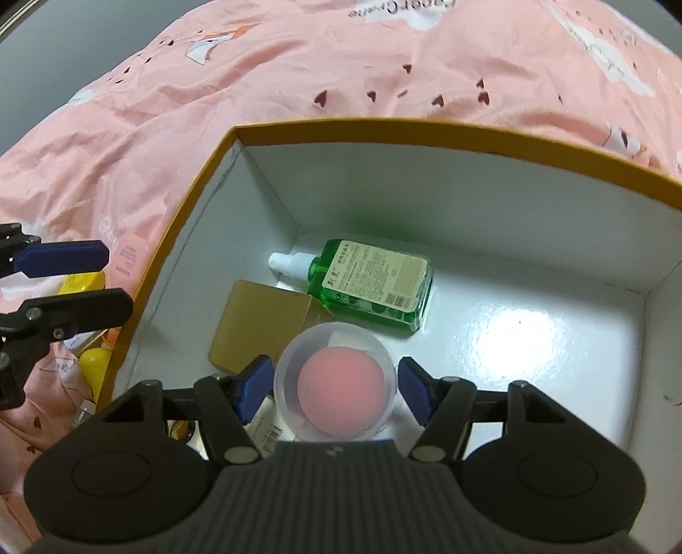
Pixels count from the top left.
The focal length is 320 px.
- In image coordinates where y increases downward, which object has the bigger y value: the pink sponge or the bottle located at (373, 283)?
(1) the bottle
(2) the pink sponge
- 2
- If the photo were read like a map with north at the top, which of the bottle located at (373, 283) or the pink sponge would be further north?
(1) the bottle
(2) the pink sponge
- 1
